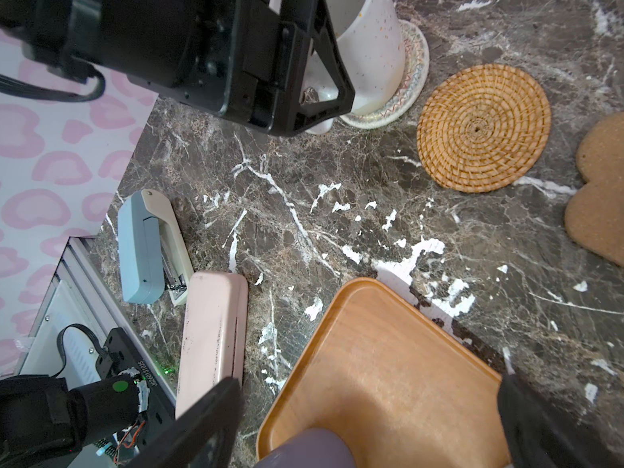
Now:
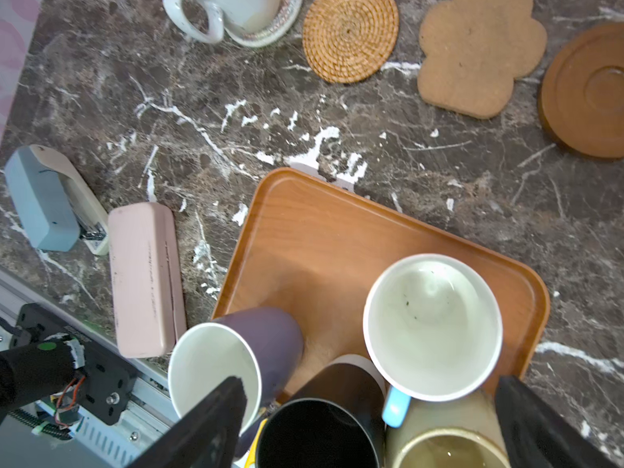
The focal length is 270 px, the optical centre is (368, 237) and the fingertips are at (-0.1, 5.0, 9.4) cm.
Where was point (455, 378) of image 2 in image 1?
out of view
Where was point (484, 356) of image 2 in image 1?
out of view
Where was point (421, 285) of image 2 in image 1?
out of view
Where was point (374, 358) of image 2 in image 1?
out of view
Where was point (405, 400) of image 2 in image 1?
out of view
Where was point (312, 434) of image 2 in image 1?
out of view
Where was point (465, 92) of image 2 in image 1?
out of view
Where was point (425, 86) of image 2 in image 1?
[578, 223]
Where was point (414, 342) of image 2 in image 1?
out of view
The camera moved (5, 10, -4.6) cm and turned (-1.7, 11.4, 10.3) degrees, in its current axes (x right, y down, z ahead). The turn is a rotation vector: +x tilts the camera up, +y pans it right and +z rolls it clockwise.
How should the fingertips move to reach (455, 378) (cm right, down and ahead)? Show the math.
In image 1: out of view, so can't triangulate
Estimated depth ≈ 16.8 cm
Right of the camera ≈ 5.4 cm
Down from the camera ≈ 8.2 cm
Offset = (right, down, depth) - fingertips = (5.4, 8.2, 16.8) - (-0.1, 5.0, 9.4) = (5.5, 3.2, 7.4) cm
Between the fingers? no
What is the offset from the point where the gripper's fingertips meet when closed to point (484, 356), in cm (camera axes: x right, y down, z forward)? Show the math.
In image 1: out of view, so can't triangulate
Estimated depth ≈ 16.1 cm
Right of the camera ≈ 6.9 cm
Down from the camera ≈ 6.7 cm
Offset = (right, down, depth) - fingertips = (6.9, 6.7, 16.1) - (-0.1, 5.0, 9.4) = (7.0, 1.7, 6.7) cm
Between the fingers? no
